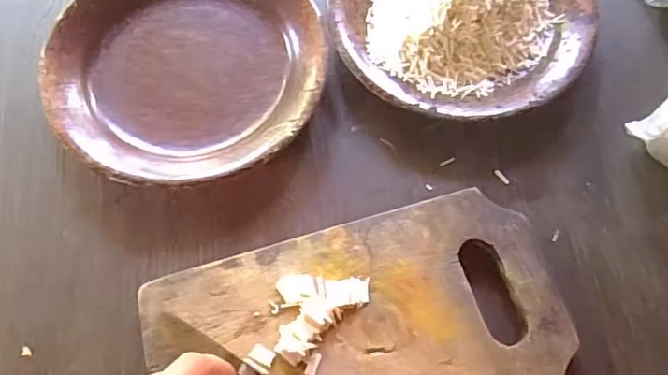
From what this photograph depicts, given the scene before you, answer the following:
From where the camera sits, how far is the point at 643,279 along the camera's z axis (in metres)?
0.34

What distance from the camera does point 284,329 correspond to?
314 millimetres

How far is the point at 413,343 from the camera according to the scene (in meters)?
0.32

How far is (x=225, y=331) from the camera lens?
0.32 meters

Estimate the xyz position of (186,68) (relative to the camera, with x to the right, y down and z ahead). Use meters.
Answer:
(-0.105, -0.086, 0.401)

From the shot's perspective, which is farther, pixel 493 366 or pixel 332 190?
pixel 332 190

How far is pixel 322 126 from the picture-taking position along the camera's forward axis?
0.39 m

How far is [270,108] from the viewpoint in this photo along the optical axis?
0.38 meters

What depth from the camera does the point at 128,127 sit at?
0.37 metres

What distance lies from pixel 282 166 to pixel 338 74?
0.262 ft

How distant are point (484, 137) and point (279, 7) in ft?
0.57

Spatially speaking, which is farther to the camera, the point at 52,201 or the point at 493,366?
the point at 52,201

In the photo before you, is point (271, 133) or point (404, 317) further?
point (271, 133)

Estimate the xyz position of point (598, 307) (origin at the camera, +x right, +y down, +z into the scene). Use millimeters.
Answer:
(163, 73, 338)

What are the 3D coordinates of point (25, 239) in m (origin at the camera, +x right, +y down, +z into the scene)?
(-0.198, 0.033, 0.364)

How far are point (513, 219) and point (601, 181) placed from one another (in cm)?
7.5

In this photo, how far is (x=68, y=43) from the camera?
0.39m

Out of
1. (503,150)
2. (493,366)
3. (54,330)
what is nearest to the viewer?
(493,366)

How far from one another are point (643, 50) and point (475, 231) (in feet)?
0.65

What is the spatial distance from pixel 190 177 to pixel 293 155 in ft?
0.23

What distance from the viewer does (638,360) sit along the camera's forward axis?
1.076 feet

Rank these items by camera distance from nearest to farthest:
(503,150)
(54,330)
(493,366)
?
1. (493,366)
2. (54,330)
3. (503,150)

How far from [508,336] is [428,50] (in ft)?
0.64
